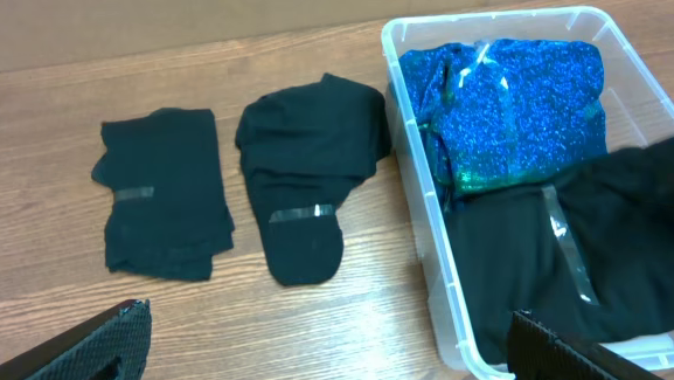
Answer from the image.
Looking at the spot at pixel (308, 375) and the spot at pixel (515, 346), what sits nearer the lens is the spot at pixel (515, 346).
The estimated depth of the spot at pixel (463, 59) from the camera is 397 millimeters.
Of the spot at pixel (56, 323) and the spot at pixel (342, 78), nearest the camera position is the spot at pixel (56, 323).
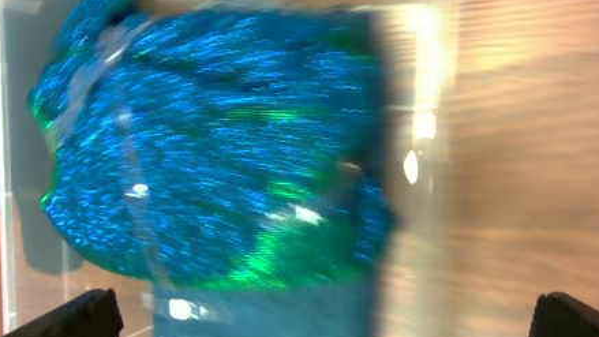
The estimated depth of the spot at pixel (209, 51) from the camera is 216 millimeters.
Of the spot at pixel (464, 47) and the spot at pixel (298, 12), nearest the camera position is the spot at pixel (298, 12).
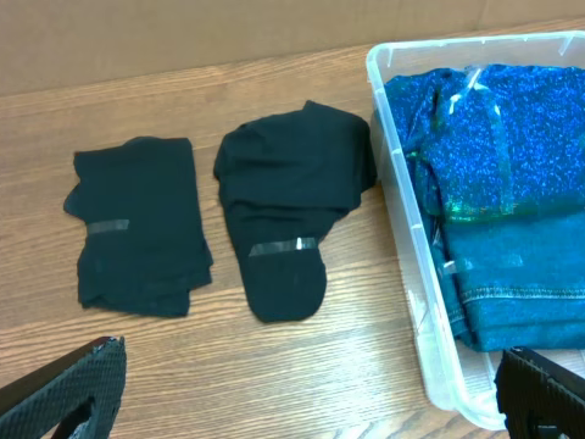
The estimated depth of the spot at pixel (88, 396) from the camera is 82 millimeters.
Of the spot at pixel (222, 198) and the spot at pixel (503, 317), nearest the camera position is the spot at pixel (503, 317).
